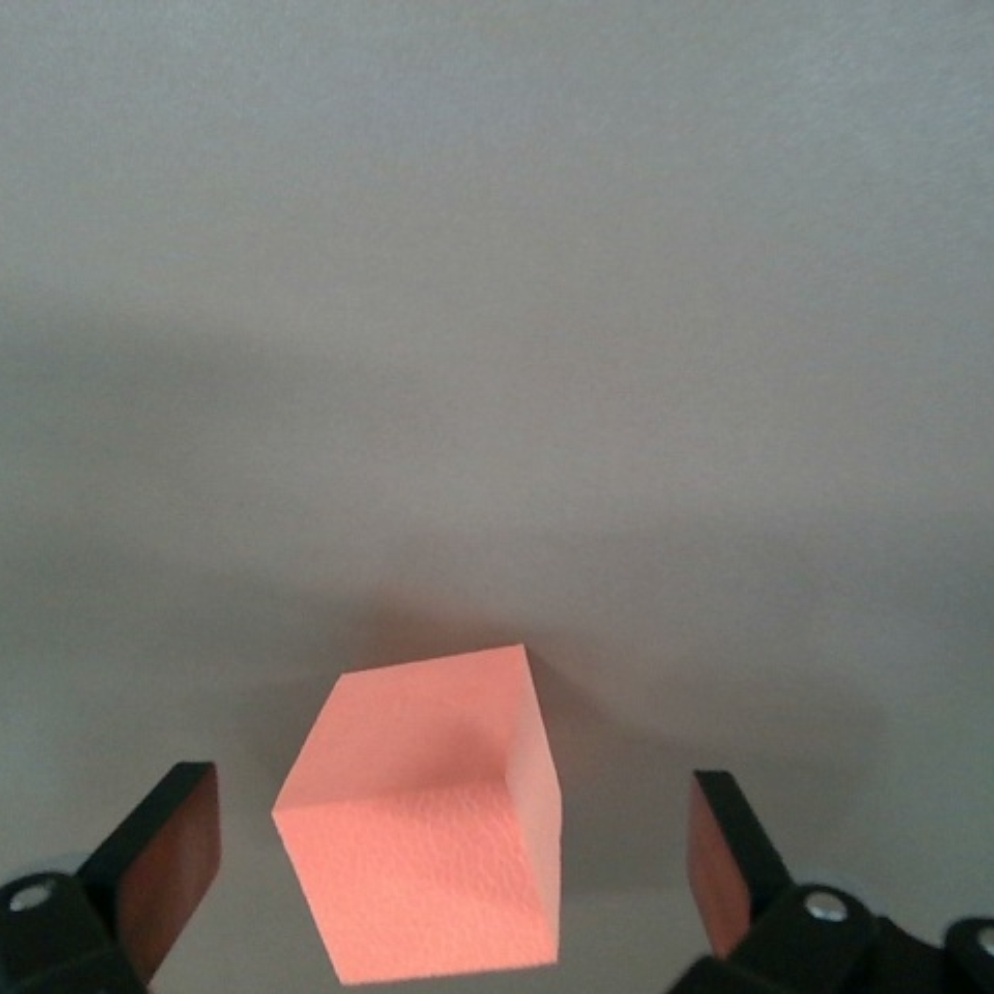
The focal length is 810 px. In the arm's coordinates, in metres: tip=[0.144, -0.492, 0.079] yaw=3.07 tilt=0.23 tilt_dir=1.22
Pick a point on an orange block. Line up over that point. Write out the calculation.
Orange block: pixel (429, 814)
Going straight down, the gripper lands at: (461, 777)
Gap right in the image ≈ -0.007 m
Gap up in the image ≈ -0.006 m
Image right, in the arm's axes = (cos(yaw), sin(yaw)) = (cos(3.07), sin(3.07)) = (-0.997, 0.072)
Image up, in the arm's axes = (-sin(yaw), cos(yaw)) = (-0.072, -0.997)
Move = gap right × image right + gap up × image up = -0.007 × (-0.997, 0.072) + (-0.006) × (-0.072, -0.997) = (0.007, 0.005) m
Target = tip + move = (0.144, -0.492) + (0.007, 0.005) = (0.151, -0.487) m
Distance to move = √(0.007² + 0.005²) = 0.009 m
Lined up already (within 0.02 m)? 0.009 < 0.02, so yes
